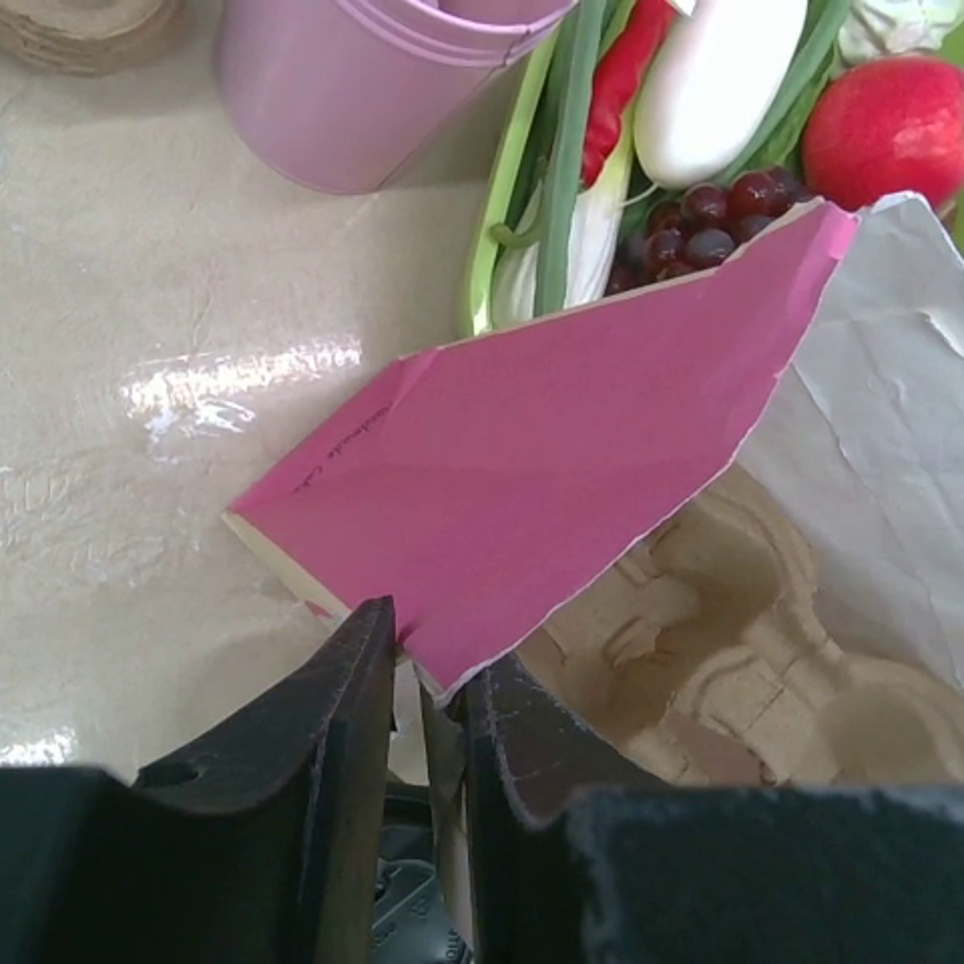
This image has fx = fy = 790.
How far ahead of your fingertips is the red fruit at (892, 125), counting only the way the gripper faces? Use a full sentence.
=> Depth-wise, along the approach, the red fruit at (892, 125) lies in front of the fingers by 0.278 metres.
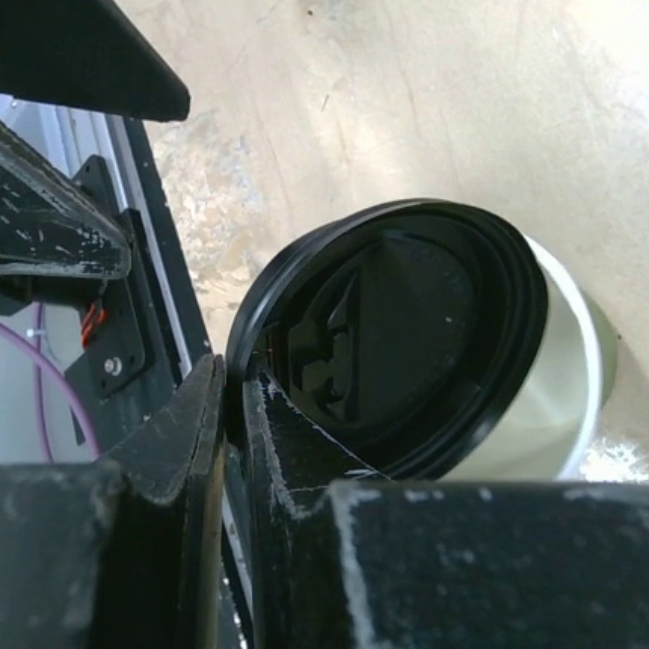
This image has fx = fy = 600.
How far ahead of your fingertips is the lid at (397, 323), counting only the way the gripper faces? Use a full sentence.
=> Depth-wise, along the approach, the lid at (397, 323) lies in front of the fingers by 0.014 metres.
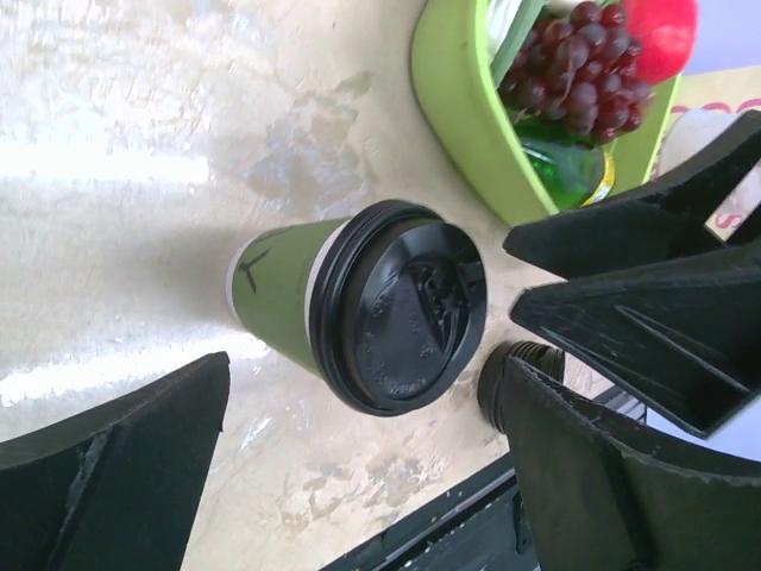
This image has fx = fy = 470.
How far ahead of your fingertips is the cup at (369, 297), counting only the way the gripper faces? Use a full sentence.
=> Depth-wise, along the approach, the cup at (369, 297) lies in front of the fingers by 0.026 metres.
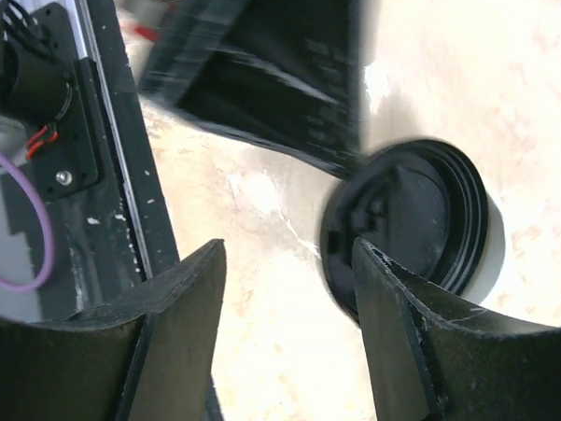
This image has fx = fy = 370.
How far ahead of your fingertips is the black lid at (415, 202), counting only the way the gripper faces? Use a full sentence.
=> Depth-wise, along the approach, the black lid at (415, 202) lies in front of the fingers by 0.028 metres.
